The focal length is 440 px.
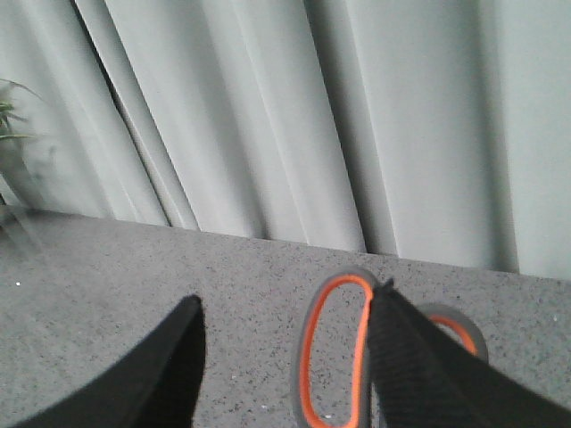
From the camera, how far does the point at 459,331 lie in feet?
0.595

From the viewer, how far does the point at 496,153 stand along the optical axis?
393 millimetres

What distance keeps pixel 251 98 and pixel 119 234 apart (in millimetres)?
373

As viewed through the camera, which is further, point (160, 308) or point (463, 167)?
point (160, 308)

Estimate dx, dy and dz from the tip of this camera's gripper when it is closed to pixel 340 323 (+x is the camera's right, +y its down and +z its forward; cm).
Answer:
(4.7, 7.7, 28.4)

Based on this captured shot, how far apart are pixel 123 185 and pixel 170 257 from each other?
7.05 inches

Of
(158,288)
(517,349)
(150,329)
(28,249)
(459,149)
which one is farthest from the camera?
(28,249)

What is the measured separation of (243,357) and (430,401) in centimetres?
34.3

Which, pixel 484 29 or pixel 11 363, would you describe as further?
pixel 11 363

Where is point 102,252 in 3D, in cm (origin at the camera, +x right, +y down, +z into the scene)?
(-28.6, 7.3, 67.2)

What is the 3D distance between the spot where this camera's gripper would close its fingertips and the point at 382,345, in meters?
0.026

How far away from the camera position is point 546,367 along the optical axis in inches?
12.20

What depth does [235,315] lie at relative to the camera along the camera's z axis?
1.479 ft

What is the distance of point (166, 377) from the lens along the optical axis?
0.079 metres

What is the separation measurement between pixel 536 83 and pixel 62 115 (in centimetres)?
66.9

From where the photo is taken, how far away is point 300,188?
19.44 inches

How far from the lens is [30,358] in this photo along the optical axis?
1.547 ft

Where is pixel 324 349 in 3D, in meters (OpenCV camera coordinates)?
(0.031, 0.125, 0.378)

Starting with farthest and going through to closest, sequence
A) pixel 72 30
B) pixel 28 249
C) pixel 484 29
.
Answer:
pixel 28 249 > pixel 72 30 > pixel 484 29

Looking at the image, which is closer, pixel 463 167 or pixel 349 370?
pixel 349 370

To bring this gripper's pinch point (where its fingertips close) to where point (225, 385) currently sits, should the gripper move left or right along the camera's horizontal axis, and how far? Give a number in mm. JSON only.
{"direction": "left", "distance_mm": 54}

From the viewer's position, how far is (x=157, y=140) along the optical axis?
23.86 inches

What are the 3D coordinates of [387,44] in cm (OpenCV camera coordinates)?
(8.4, -13.6, 37.2)

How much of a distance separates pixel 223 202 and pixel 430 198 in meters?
0.279

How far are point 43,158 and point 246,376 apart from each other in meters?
0.651

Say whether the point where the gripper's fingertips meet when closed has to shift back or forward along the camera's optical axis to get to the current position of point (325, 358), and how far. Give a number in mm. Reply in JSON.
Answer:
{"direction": "forward", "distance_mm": 251}

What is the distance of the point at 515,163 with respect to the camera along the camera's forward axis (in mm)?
372
